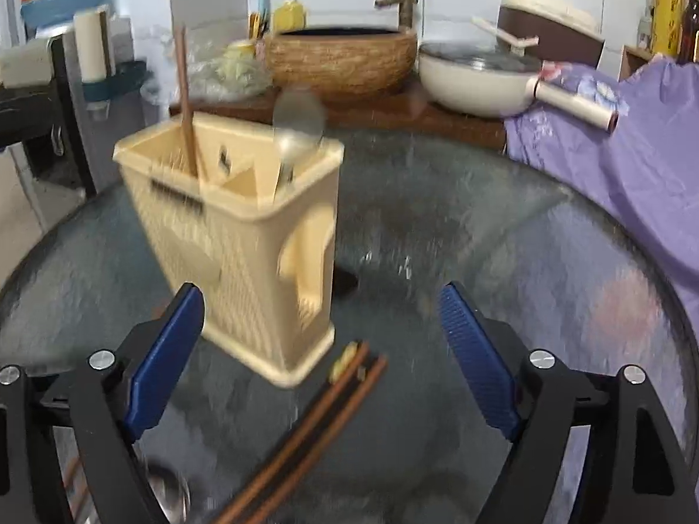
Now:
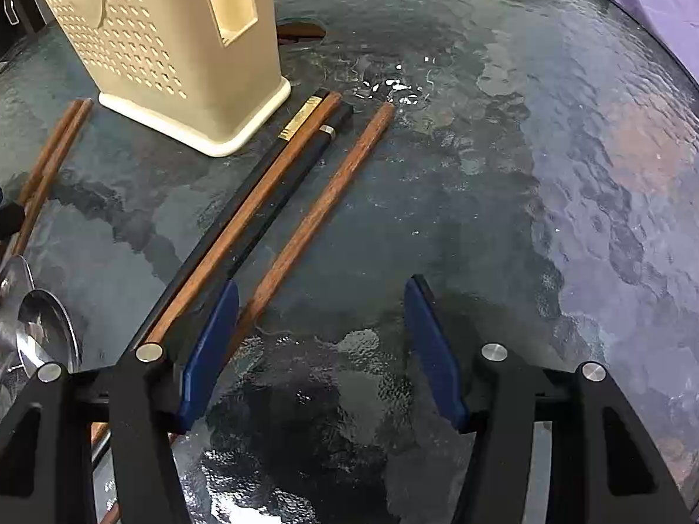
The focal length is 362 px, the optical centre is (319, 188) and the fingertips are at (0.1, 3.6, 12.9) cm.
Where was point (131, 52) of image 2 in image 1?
[232, 313]
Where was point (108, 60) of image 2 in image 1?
[209, 305]
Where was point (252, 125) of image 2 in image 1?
[308, 363]
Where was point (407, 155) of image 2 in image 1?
[414, 366]
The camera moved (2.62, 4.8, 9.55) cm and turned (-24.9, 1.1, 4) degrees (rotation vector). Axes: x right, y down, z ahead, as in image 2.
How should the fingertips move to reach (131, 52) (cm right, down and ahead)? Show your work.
In image 1: (232, 313)
Lens distortion: too large to triangulate
Depth by eye ≈ 14.2 cm
Right of the camera ≈ -8.7 cm
Down from the camera ≈ -6.3 cm
From the fingertips = (right, down, depth) − fingertips = (-8.7, -6.3, 14.2) − (0.1, 3.6, 12.9) = (-8.8, -9.9, 1.3) cm
Would the fingertips close on that exact spot? no
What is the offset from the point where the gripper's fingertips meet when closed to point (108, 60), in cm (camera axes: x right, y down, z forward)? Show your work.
In image 1: (209, 305)
Lens distortion: too large to triangulate
Depth by eye ≈ 16.5 cm
Right of the camera ≈ -11.6 cm
Down from the camera ≈ -7.1 cm
From the fingertips = (right, down, depth) − fingertips = (-11.6, -7.1, 16.5) − (0.1, 3.6, 12.9) = (-11.7, -10.7, 3.6) cm
Would the fingertips close on that exact spot? no
